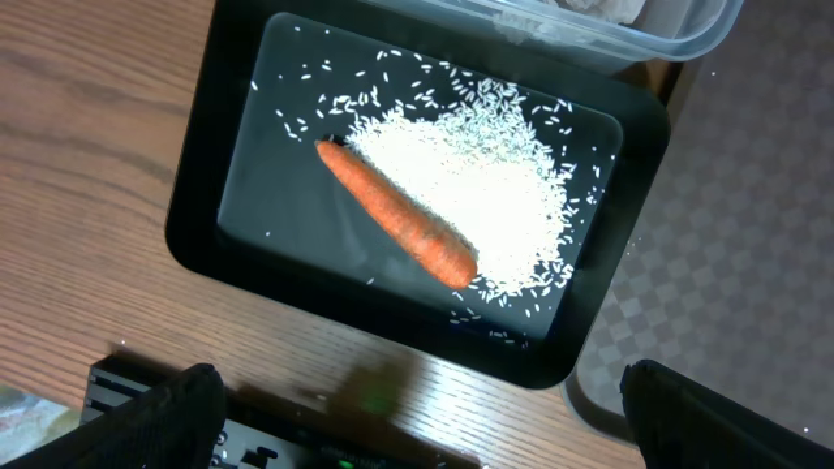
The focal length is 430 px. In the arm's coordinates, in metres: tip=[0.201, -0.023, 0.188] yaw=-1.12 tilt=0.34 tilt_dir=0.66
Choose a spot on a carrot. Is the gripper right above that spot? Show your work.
Carrot: at (426, 240)
Spot straight below the gripper: (438, 255)
Offset right in the picture: about -0.008 m
Offset up in the picture: about 0.009 m
Picture right, in the arm's axes = (cos(yaw), sin(yaw)) = (cos(-1.12), sin(-1.12)) = (0.436, -0.900)
Picture up, in the arm's axes = (-sin(yaw), cos(yaw)) = (0.900, 0.436)
Move = offset right * picture right + offset up * picture up = -0.008 * (0.436, -0.900) + 0.009 * (0.900, 0.436) = (0.005, 0.011) m
New position = tip + move = (0.201, -0.023) + (0.005, 0.011) = (0.206, -0.012) m
Distance to move = sqrt(0.005^2 + 0.011^2) = 0.012 m
Lined up (within 0.02 m)? 0.012 < 0.02, so yes
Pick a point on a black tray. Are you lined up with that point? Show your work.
Black tray: at (282, 265)
Spot straight below the gripper: (438, 255)
Offset right in the picture: about -0.113 m
Offset up in the picture: about -0.014 m
Picture right, in the arm's axes = (cos(yaw), sin(yaw)) = (cos(-1.12), sin(-1.12)) = (0.436, -0.900)
Picture up, in the arm's axes = (-sin(yaw), cos(yaw)) = (0.900, 0.436)
Move = offset right * picture right + offset up * picture up = -0.113 * (0.436, -0.900) + (-0.014) * (0.900, 0.436) = (-0.062, 0.096) m
New position = tip + move = (0.201, -0.023) + (-0.062, 0.096) = (0.139, 0.073) m
Distance to move = sqrt((-0.062)^2 + 0.096^2) = 0.114 m
Lined up (within 0.02 m)? 0.114 >= 0.02, so no
